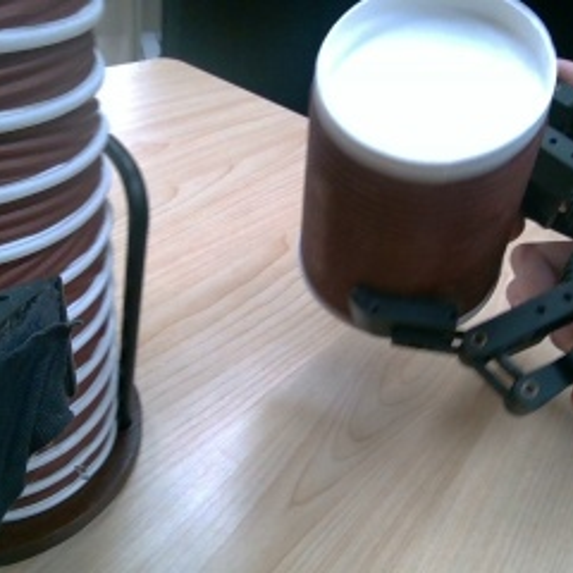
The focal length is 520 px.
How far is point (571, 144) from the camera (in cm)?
19.6
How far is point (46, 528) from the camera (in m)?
0.183
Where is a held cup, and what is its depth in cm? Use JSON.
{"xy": [419, 153], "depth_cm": 14.3}
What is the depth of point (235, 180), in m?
0.423
